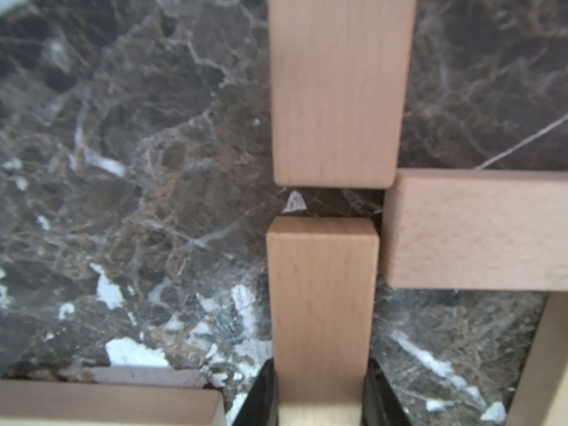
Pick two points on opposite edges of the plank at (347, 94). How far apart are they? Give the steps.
Real span ≈ 2.9 cm
Edges: (271, 94), (404, 94)
Apparent span = 404 − 271 = 133 px
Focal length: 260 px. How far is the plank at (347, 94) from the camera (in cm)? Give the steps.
Depth = focal length × real span / apparent span = 260 × 2.9 / 133 = 5.7 cm
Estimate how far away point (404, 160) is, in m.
0.074
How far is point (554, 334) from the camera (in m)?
0.088
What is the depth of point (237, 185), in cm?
7.6
